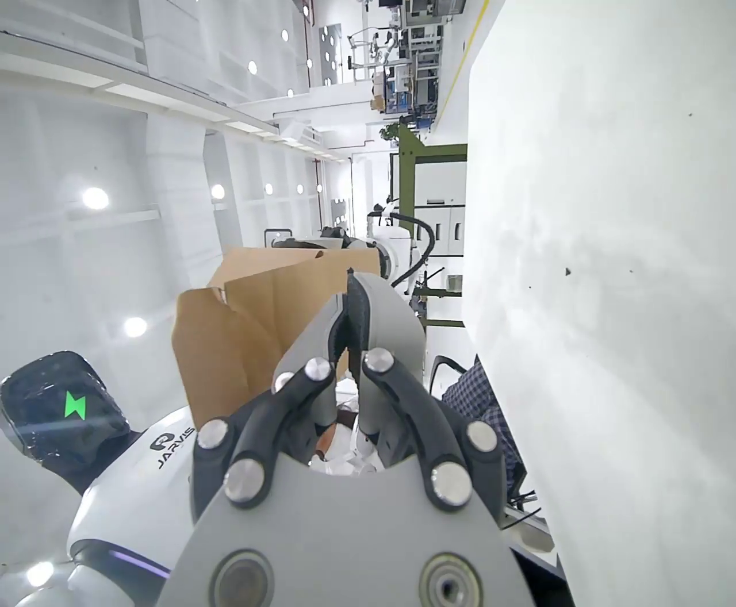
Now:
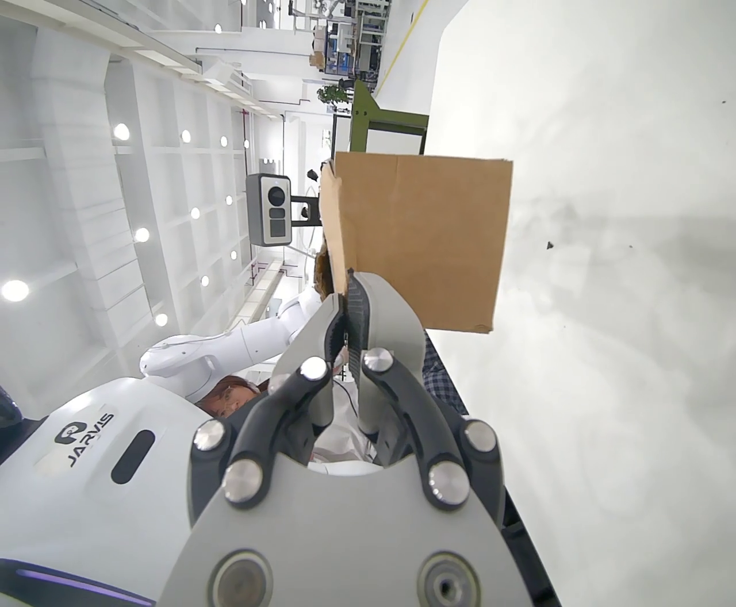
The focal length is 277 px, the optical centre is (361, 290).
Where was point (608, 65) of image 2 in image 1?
[595, 87]
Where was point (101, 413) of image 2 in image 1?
[186, 427]
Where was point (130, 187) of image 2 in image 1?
[226, 236]
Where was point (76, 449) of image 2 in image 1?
[164, 455]
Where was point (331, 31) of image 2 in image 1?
[388, 75]
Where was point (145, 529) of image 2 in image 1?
hidden
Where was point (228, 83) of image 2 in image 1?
[301, 138]
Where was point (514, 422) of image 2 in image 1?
[553, 460]
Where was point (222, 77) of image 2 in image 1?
[296, 134]
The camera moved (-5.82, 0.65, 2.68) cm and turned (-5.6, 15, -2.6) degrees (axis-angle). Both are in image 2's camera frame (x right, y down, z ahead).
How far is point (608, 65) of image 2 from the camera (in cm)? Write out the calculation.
Same point in image 1: (595, 87)
Lens distortion: too large to triangulate
Depth by eye ≈ 18.6 cm
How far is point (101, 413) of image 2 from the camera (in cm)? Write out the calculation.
Same point in image 1: (186, 427)
Lens distortion: too large to triangulate
Depth by eye ≈ 32.8 cm
